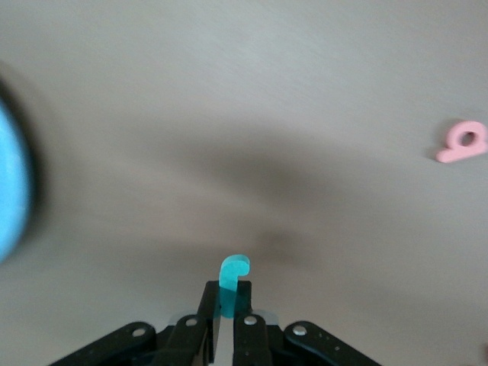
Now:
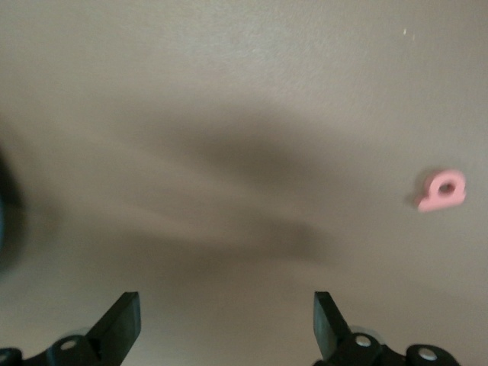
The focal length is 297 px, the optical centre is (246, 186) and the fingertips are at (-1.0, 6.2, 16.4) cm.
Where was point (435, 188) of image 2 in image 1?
[455, 139]
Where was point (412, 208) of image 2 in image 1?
[433, 161]
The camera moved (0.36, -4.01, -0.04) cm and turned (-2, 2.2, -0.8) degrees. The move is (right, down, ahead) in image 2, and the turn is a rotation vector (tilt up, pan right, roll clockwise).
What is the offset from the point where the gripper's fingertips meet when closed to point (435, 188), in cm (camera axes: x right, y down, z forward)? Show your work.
Same point in image 1: (455, 139)
Lens distortion: small
With the camera's turn undone = (455, 139) rotated by (2, -2.2, 0.8) degrees = (440, 132)
Shift in y = 132 − 188 = -56 px
Pixels from centre = 132 − 186 = -54 px
Depth = (focal length × move down − pixels from centre × move ahead) / shift = (297 × (-4.01) − (-54) × (-0.04)) / (-56) = (-1190.97 − 2.16) / (-56) = -1193.13 / (-56) = 21.3 cm
Right of the camera ≈ 13.8 cm
Down from the camera ≈ 0.2 cm
From the fingertips = (right, down, depth) − fingertips = (13.8, 0.2, 21.3) − (-1.0, 6.2, 16.4) = (14.8, -6.0, 4.9) cm
If I closed now, would that point be between the fingertips? no
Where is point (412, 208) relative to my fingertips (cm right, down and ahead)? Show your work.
Same point in image 1: (433, 161)
Lens distortion: small
With the camera's turn undone = (433, 161) rotated by (2, -2.2, 0.8) degrees = (418, 154)
Shift in y = 154 − 208 = -54 px
Pixels from centre = 154 − 186 = -32 px
Depth = (focal length × move down − pixels from centre × move ahead) / shift = (297 × (-4.01) − (-32) × (-0.04)) / (-54) = (-1190.97 − 1.28) / (-54) = -1192.25 / (-54) = 22.1 cm
Right of the camera ≈ 12.6 cm
Down from the camera ≈ 1.7 cm
From the fingertips = (right, down, depth) − fingertips = (12.6, 1.7, 22.1) − (-1.0, 6.2, 16.4) = (13.6, -4.5, 5.7) cm
If I closed now, would that point be between the fingertips? no
